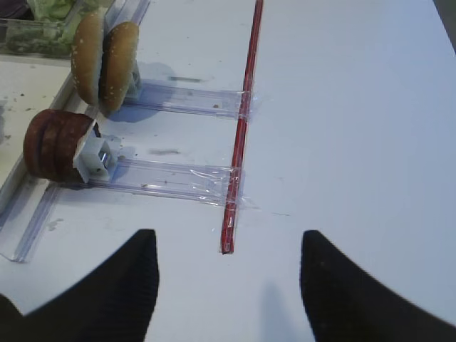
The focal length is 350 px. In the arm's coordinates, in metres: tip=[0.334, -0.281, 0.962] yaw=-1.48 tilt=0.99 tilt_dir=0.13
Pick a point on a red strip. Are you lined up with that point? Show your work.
Red strip: pixel (242, 121)
Spot straight below the gripper: (239, 336)
Gap right in the image ≈ 0.007 m
Gap up in the image ≈ 0.213 m
Image right, in the arm's axes = (cos(yaw), sin(yaw)) = (cos(-1.48), sin(-1.48)) = (0.091, -0.996)
Image up, in the arm's axes = (-sin(yaw), cos(yaw)) = (0.996, 0.091)
Move = gap right × image right + gap up × image up = 0.007 × (0.091, -0.996) + 0.213 × (0.996, 0.091) = (0.213, 0.012) m
Goal = tip + move = (0.334, -0.281) + (0.213, 0.012) = (0.547, -0.269) m
Length of the move = √(0.213² + 0.012²) = 0.213 m
Lined up (within 0.02 m)? 0.213 ≥ 0.02, so no
